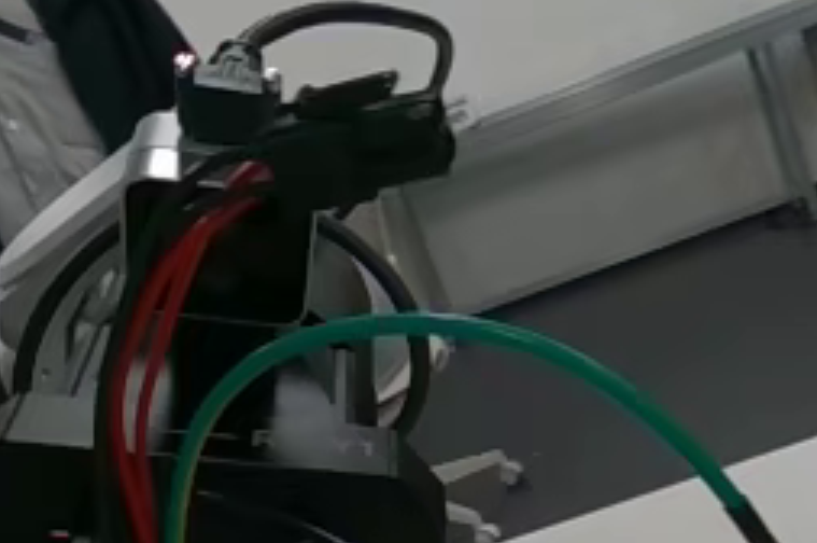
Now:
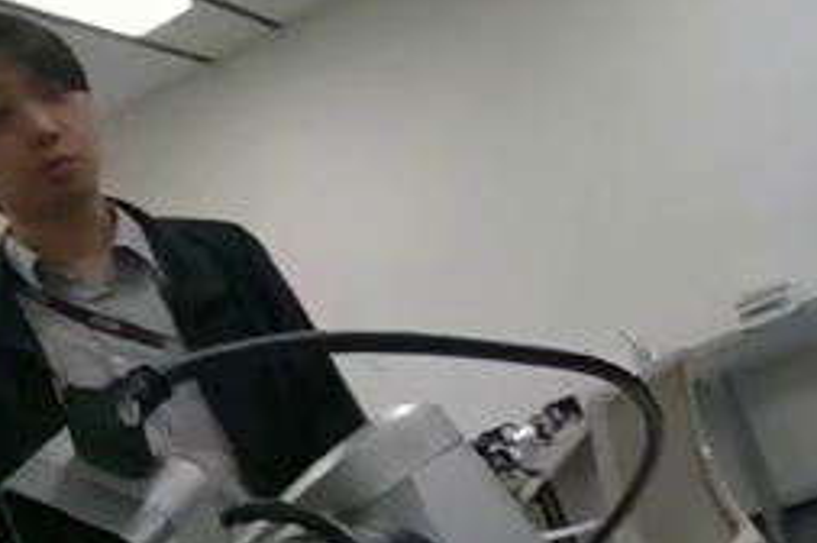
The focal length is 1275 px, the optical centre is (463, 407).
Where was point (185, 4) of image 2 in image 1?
out of view
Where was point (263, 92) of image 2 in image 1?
out of view
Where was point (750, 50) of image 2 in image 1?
out of view
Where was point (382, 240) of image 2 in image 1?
hidden
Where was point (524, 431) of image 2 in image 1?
hidden
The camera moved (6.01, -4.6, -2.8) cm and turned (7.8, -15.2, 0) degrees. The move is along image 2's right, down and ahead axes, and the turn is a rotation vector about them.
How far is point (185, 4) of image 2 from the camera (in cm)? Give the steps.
Same point in image 1: out of view, so can't triangulate
Depth ≈ 494.2 cm
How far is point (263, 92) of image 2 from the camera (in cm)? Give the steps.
Same point in image 1: out of view, so can't triangulate
Depth ≈ 556.0 cm
